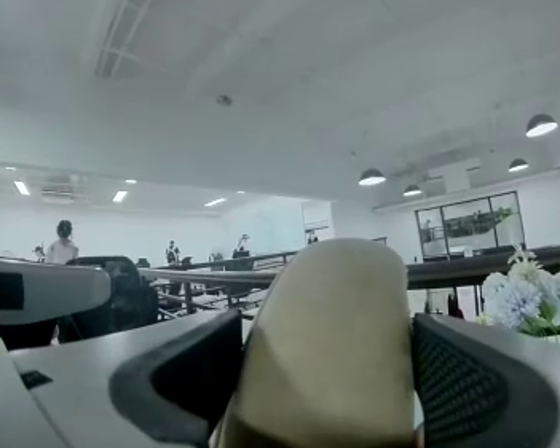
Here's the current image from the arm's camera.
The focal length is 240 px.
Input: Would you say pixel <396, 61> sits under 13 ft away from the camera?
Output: yes
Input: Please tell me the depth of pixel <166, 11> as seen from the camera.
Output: 6.3 ft
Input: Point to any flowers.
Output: <527, 294>
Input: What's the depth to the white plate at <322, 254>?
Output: can't see any white plate
